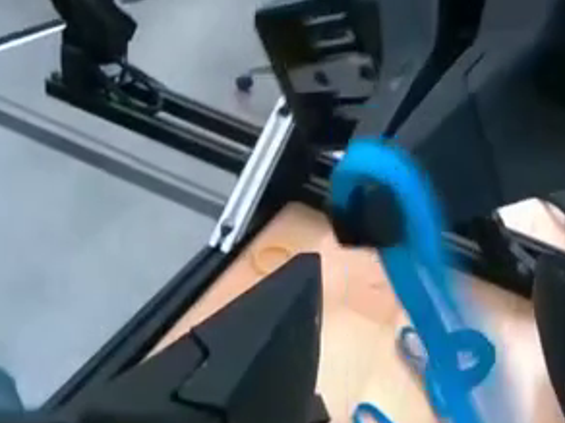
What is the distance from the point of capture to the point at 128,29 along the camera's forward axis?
26.36 inches

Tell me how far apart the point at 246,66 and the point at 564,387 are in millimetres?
2812

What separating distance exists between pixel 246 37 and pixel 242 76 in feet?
1.51

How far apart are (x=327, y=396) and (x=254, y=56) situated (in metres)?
2.61

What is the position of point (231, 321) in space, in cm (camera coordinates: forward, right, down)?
(8.0, -0.6, 1.3)

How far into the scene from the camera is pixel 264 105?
2554mm

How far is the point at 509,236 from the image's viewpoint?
56.7 cm

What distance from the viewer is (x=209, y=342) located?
0.243ft

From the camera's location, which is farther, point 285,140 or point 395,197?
point 285,140

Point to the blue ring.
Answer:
(415,261)

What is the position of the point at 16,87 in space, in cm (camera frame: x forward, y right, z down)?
(237.9, -93.6, -44.7)

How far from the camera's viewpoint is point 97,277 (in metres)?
1.68

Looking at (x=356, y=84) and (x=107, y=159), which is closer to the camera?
(x=356, y=84)

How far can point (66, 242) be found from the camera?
5.768 ft

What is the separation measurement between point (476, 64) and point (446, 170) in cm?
2.6

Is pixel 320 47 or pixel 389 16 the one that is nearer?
pixel 389 16

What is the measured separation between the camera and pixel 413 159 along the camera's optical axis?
0.12 meters

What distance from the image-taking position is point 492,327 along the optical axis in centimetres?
52.4
